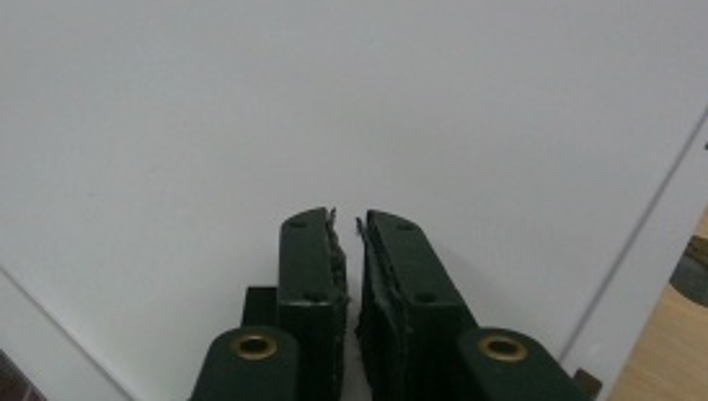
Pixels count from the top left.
What's the range from the camera to the spot at pixel (502, 76) in inches? Tell me briefly. -> Roughly 6.2 inches.
How far away from the viewer does the spot at pixel (81, 278) sit in inches? Tell me briefly. -> About 4.2 inches.
Tell me the distance between the camera and the spot at pixel (19, 288). Answer in inches. Answer in a sentence. -> Its depth is about 4.0 inches.
I'm trying to figure out if the spot at pixel (174, 228) or the spot at pixel (499, 164) is closer to the camera. Which? Tell me briefly. -> Looks like the spot at pixel (174, 228).
